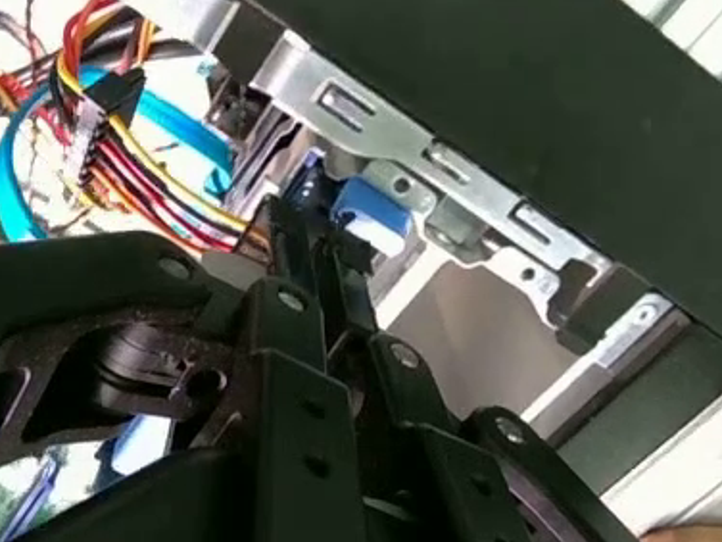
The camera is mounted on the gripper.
[request] In this picture, how far from the camera is pixel 352,298?
A. 0.25 m B. 0.43 m C. 0.76 m D. 0.14 m
[reply] D
[request] Let me check the distance from pixel 89,60 to pixel 492,202.
A. 0.14 m B. 0.08 m C. 0.26 m
[reply] A
[request] Estimate depth: pixel 450,348.
A. 0.27 m B. 0.48 m
[reply] A
[request] Compute the depth of pixel 89,60 in camera coordinates.
A. 0.23 m B. 0.56 m C. 0.86 m D. 0.36 m
[reply] A
[request] Which is closest to the camera between pixel 553,235 and pixel 684,2?
A. pixel 553,235 B. pixel 684,2
[reply] A
[request] Say the depth of pixel 588,331.
A. 0.17 m B. 0.34 m
[reply] A
[request] Let me know the depth of pixel 492,202.
A. 0.25 m B. 0.06 m C. 0.09 m D. 0.16 m
[reply] D
[request] What's the length of the vector from pixel 684,2 to pixel 352,298?
A. 0.50 m B. 0.24 m
[reply] B
